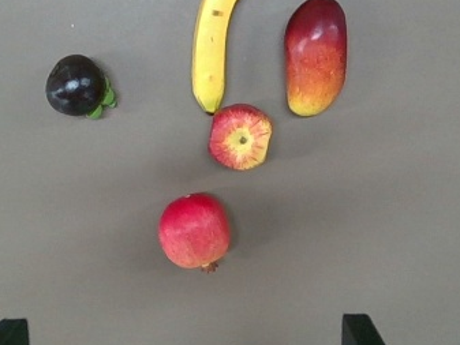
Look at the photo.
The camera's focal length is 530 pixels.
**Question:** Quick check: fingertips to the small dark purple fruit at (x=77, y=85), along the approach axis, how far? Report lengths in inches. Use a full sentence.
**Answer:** The along-axis distance from the fingertips to the small dark purple fruit at (x=77, y=85) works out to 14.5 in.

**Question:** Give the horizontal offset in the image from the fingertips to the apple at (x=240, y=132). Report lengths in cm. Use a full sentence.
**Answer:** Laterally, the apple at (x=240, y=132) lies away from the gripper tips by 2.8 cm to the right.

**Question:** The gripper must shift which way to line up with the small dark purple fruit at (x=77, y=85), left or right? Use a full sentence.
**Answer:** Measured against the claw, the small dark purple fruit at (x=77, y=85) lies left.

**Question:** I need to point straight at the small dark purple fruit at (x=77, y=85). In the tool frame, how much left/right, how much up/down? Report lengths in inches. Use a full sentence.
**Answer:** In the gripper's own frame, pointing the fingers straight at the small dark purple fruit at (x=77, y=85) calls for a shift of 5.3 in to the left and 2.9 in up.

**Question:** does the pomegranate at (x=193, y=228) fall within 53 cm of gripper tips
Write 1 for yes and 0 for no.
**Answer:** 1

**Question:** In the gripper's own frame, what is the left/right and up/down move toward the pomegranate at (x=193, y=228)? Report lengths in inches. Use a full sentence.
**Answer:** The in-plane displacement from the gripper axis to the pomegranate at (x=193, y=228) amounts to 0.8 in to the left and 2.9 in down.

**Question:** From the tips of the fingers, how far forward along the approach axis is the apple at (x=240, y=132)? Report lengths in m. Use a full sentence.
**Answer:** The approach depth from the fingertips to the apple at (x=240, y=132) is about 0.366 m.

